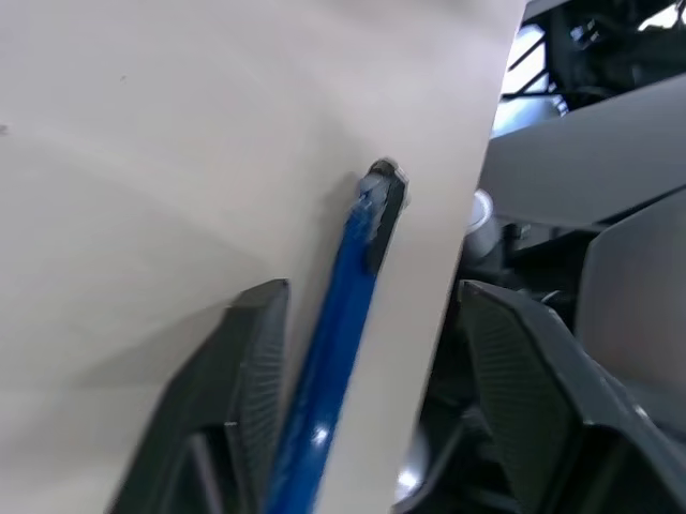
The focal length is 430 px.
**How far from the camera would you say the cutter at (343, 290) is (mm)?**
114 millimetres

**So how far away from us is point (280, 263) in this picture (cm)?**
10.4 centimetres

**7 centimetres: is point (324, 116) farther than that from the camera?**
Yes

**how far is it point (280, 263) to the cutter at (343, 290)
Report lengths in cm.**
2.0 centimetres

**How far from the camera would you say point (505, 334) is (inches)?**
3.1 inches

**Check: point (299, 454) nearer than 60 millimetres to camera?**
No

